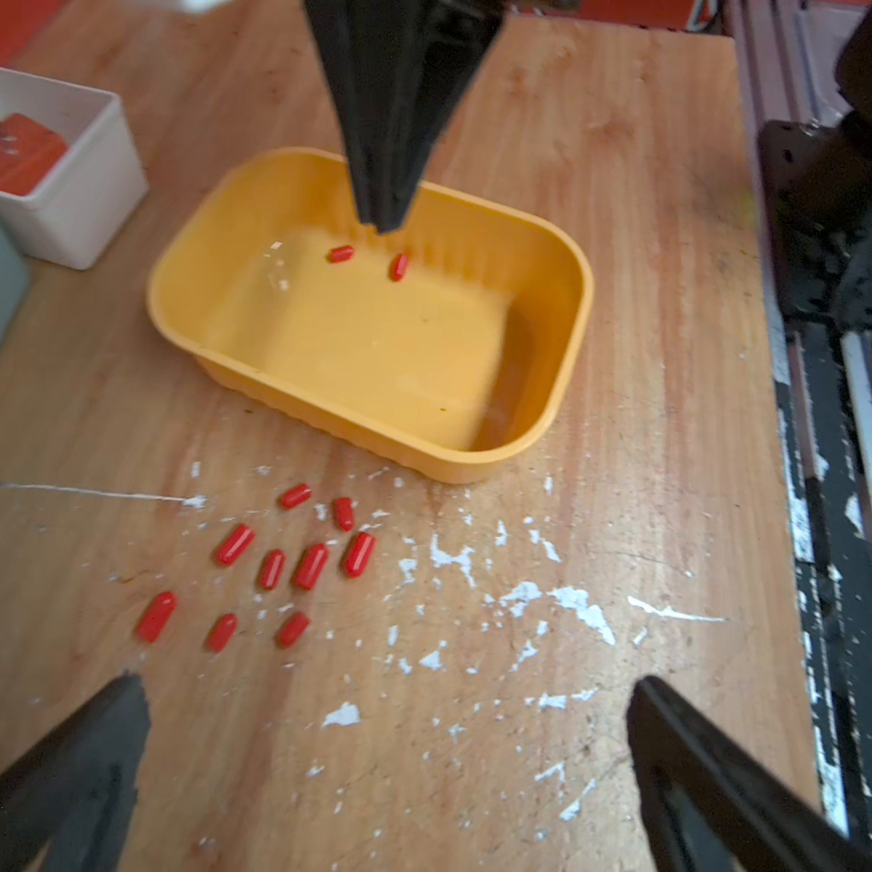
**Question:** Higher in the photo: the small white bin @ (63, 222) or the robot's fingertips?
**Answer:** the small white bin @ (63, 222)

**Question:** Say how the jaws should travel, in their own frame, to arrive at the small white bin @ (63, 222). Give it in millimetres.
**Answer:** left 218, up 50, forward 296

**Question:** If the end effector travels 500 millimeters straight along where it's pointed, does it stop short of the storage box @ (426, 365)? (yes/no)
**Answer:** no

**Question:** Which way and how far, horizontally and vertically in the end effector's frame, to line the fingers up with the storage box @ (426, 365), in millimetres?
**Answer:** right 32, down 31

